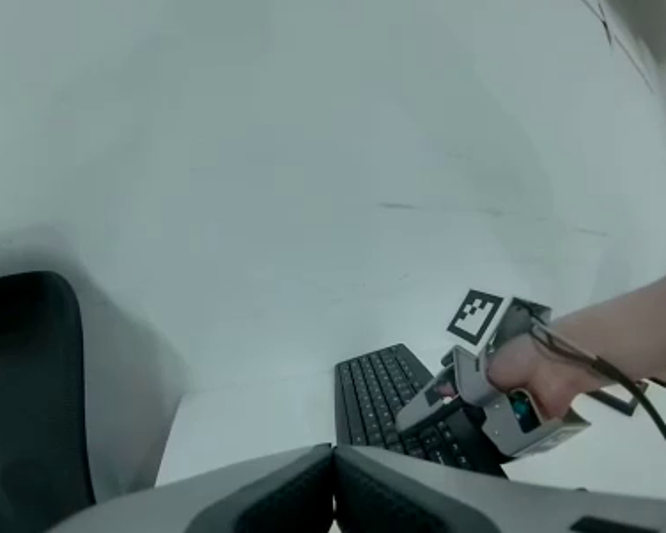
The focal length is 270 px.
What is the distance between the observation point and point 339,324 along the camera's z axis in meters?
0.479

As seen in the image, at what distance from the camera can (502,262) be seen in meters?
0.590

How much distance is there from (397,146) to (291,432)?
506mm

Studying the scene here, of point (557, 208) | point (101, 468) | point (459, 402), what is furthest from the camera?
point (557, 208)

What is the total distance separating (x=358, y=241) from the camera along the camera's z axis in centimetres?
47.2

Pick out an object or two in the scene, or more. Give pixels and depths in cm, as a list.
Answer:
- keyboard (385,386): 37.2 cm

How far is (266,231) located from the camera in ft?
1.388

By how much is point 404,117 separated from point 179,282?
48.3cm

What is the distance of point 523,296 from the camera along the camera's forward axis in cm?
63.3

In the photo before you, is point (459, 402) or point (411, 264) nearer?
point (459, 402)

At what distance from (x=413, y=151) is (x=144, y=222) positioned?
473mm

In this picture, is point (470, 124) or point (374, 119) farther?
point (470, 124)

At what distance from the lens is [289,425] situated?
1.111 ft

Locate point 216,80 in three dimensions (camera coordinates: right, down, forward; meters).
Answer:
(-0.176, -0.295, 0.366)

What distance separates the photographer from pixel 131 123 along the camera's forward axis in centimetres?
33.6

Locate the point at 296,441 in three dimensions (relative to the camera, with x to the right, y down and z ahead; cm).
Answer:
(-4.9, 23.3, 30.7)

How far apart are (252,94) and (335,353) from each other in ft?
1.526

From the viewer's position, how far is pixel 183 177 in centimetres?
37.4
